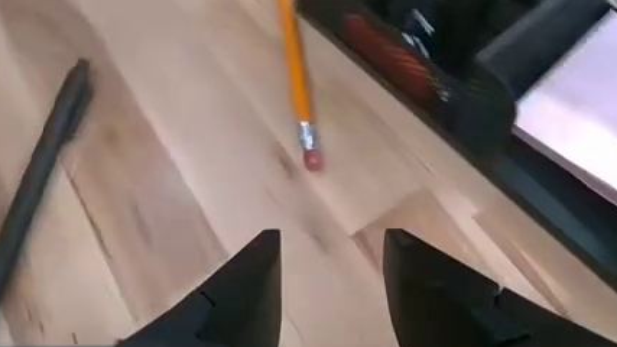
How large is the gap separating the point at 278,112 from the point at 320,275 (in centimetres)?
7.6

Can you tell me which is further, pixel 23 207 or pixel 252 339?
pixel 23 207

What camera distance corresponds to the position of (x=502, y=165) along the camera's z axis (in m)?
0.190

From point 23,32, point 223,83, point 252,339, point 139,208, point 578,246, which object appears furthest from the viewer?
point 23,32

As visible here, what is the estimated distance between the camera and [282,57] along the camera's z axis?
0.225m

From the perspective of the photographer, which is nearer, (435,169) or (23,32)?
(435,169)

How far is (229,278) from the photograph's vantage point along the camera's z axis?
79 mm

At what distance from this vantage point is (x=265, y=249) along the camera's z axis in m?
0.093

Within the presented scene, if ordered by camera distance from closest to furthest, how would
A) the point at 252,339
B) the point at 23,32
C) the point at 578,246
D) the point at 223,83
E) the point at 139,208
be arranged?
the point at 252,339 → the point at 578,246 → the point at 139,208 → the point at 223,83 → the point at 23,32

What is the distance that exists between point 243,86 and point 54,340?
131mm

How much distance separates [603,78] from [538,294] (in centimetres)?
9.2

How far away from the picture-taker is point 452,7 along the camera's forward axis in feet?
0.679

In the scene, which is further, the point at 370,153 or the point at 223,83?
the point at 223,83

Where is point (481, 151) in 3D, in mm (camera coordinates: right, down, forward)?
(67, -9, 185)

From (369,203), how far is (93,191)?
11.8 centimetres

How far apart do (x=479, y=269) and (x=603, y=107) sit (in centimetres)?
8.2

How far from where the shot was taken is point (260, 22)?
9.27 inches

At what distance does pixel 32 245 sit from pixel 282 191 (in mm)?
106

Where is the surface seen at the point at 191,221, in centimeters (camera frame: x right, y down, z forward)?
(-4.8, 2.0, 19.2)

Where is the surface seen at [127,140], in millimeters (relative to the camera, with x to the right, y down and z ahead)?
(-82, -15, 211)

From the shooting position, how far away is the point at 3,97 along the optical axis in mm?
226

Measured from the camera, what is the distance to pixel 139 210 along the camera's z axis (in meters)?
0.195

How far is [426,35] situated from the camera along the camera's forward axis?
21.1 cm
